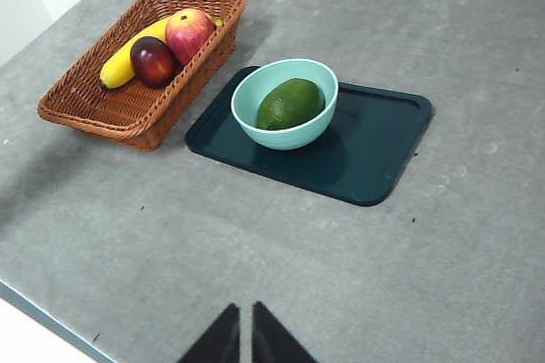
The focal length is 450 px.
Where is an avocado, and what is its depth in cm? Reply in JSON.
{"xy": [288, 104], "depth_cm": 49.0}
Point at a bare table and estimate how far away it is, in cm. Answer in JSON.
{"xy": [474, 272], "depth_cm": 39.0}
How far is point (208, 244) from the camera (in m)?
0.473
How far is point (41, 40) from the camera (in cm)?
83.6
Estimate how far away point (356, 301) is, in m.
0.399
